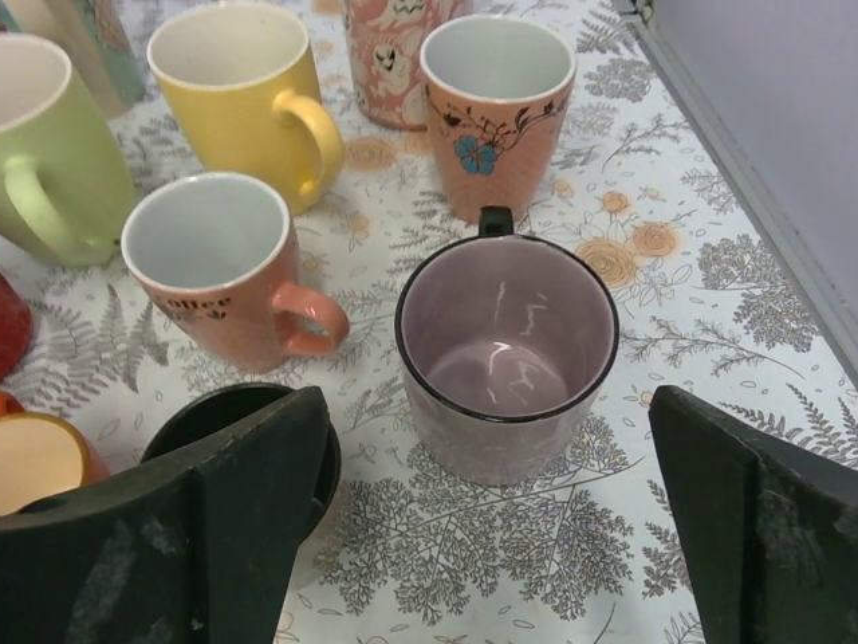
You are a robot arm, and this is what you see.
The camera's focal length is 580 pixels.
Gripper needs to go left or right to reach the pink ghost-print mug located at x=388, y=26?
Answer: left
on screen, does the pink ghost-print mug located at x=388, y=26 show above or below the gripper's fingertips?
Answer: above
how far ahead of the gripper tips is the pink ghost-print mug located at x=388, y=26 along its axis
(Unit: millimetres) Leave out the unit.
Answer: 284
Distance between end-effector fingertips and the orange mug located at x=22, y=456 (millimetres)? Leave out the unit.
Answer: 196
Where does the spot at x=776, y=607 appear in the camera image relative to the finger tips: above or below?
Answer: below
